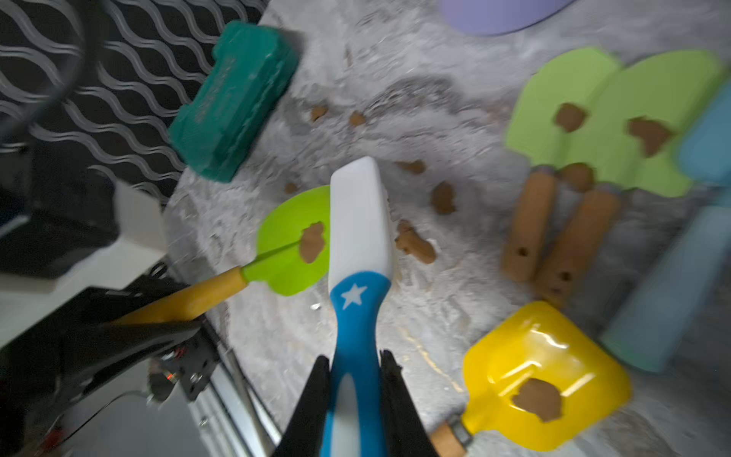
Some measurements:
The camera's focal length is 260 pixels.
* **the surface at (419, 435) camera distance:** 0.06 meters
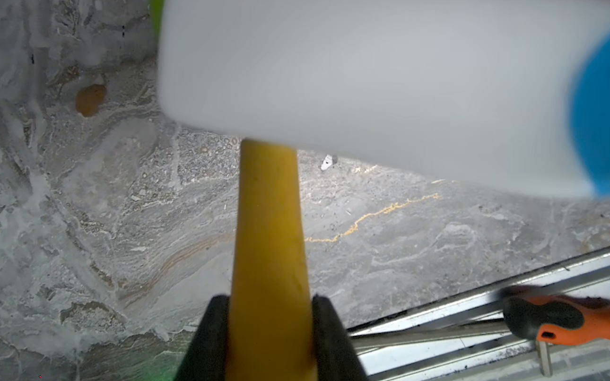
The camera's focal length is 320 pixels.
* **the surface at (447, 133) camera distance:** 0.06 meters
